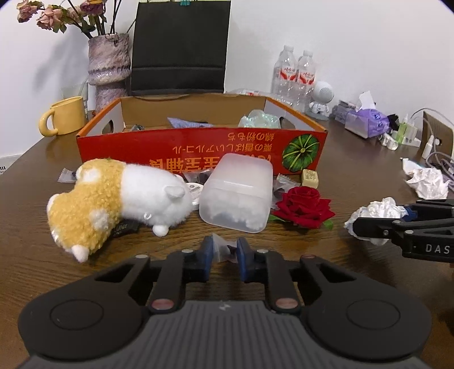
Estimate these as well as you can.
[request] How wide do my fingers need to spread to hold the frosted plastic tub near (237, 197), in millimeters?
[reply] I'd estimate 64 millimeters.
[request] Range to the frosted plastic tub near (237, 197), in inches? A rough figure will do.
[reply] It's about 7 inches away.
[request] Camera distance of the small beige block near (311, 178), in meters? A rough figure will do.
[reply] Its depth is about 0.28 meters.
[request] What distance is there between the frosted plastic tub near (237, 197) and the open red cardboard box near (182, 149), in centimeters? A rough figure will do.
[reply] About 10 centimeters.
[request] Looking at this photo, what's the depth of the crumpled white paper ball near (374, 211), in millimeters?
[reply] It's 170 millimeters away.
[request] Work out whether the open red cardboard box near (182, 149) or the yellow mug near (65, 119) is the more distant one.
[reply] The yellow mug is the more distant one.
